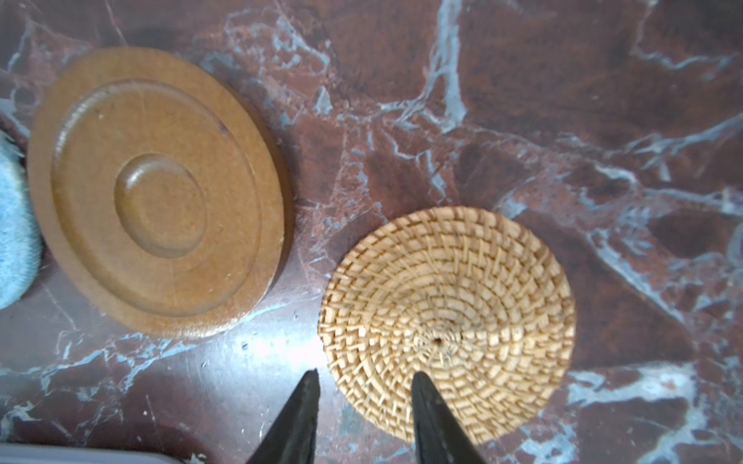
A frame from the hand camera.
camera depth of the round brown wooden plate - 11.0 centimeters
